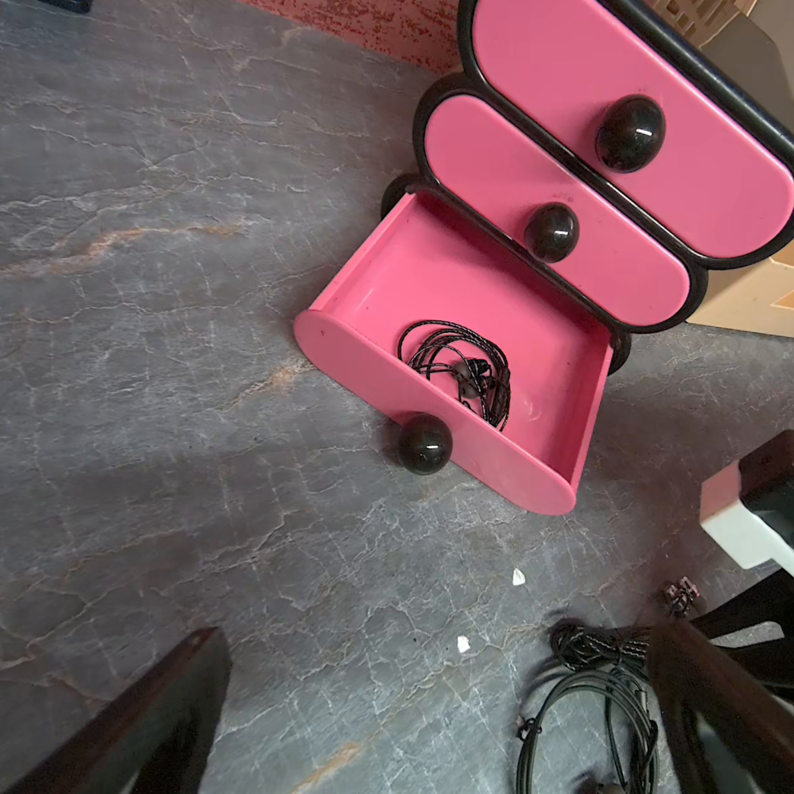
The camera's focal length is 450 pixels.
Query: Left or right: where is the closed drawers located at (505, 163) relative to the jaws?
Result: right
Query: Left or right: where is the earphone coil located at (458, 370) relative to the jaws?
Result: right
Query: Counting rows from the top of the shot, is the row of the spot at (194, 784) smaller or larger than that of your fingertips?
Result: larger
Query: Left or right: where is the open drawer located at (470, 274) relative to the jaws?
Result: right
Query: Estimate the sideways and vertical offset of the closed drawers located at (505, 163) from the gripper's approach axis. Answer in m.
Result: 0.037 to the right; 0.083 up
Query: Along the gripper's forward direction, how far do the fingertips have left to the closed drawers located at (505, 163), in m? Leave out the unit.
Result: 0.216
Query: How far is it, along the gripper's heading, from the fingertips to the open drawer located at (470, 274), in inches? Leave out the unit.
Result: 10.5
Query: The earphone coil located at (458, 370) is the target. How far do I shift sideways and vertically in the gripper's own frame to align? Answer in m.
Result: 0.012 to the right; 0.028 down
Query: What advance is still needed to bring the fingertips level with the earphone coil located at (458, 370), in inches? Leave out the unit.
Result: 7.7
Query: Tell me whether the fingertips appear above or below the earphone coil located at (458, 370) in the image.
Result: below
